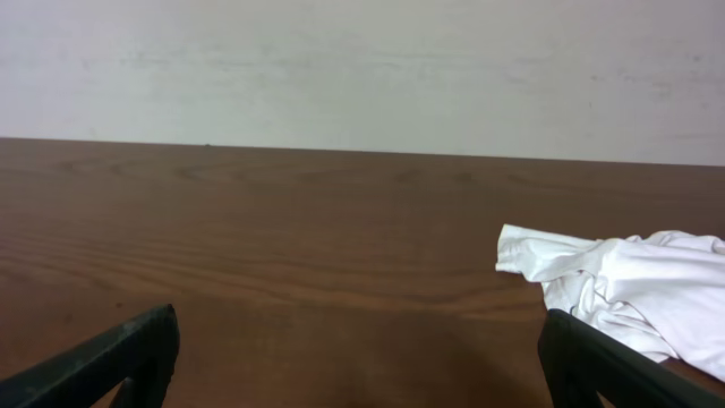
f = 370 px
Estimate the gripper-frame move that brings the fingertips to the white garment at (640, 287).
0.229 m to the right, 0.116 m down, 0.172 m forward.

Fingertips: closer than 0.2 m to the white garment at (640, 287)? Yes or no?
No.

